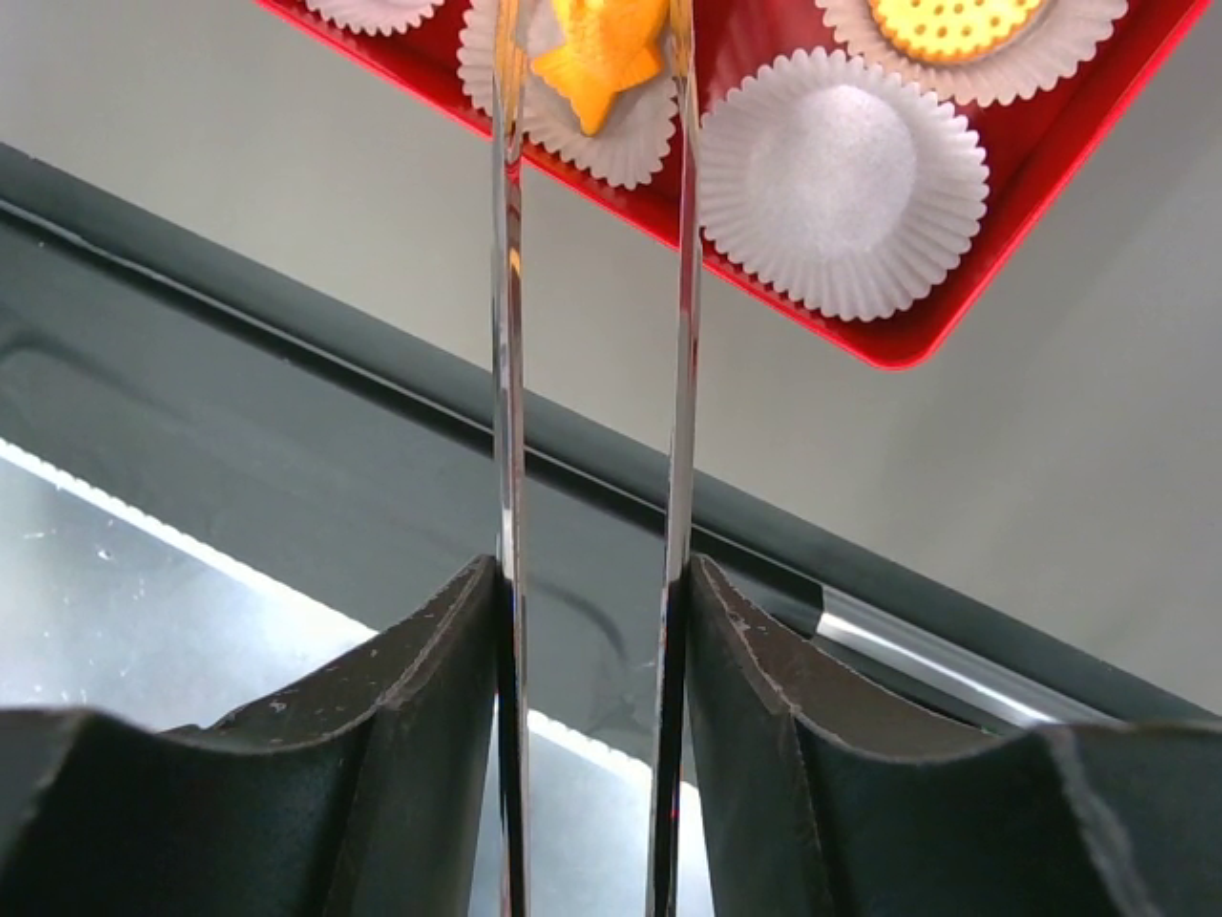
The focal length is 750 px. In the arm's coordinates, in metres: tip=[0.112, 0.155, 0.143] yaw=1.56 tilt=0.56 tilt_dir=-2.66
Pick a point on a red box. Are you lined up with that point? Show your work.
Red box: at (1020, 157)
Spot straight below the gripper: (706, 383)
Offset right in the image ≈ 0.088 m
Offset up in the image ≈ 0.078 m
Image right, in the arm's axes = (cos(yaw), sin(yaw)) = (cos(1.56), sin(1.56)) = (0.011, 1.000)
Image up, in the arm's axes = (-sin(yaw), cos(yaw)) = (-1.000, 0.011)
Move = offset right × image right + offset up × image up = 0.088 × (0.011, 1.000) + 0.078 × (-1.000, 0.011) = (-0.077, 0.089) m
Target = tip + move = (0.112, 0.155) + (-0.077, 0.089) = (0.035, 0.244) m
Length of the move = √((-0.077)² + 0.089²) = 0.118 m
Lined up (within 0.02 m)? 0.118 ≥ 0.02, so no
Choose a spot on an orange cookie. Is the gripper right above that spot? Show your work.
Orange cookie: at (930, 29)
Spot straight below the gripper: (706, 383)
Offset right in the image ≈ 0.059 m
Offset up in the image ≈ 0.109 m
Image right, in the arm's axes = (cos(yaw), sin(yaw)) = (cos(1.56), sin(1.56)) = (0.011, 1.000)
Image up, in the arm's axes = (-sin(yaw), cos(yaw)) = (-1.000, 0.011)
Move = offset right × image right + offset up × image up = 0.059 × (0.011, 1.000) + 0.109 × (-1.000, 0.011) = (-0.108, 0.060) m
Target = tip + move = (0.112, 0.155) + (-0.108, 0.060) = (0.004, 0.215) m
Length of the move = √((-0.108)² + 0.060²) = 0.124 m
Lined up (within 0.02 m)? 0.124 ≥ 0.02, so no
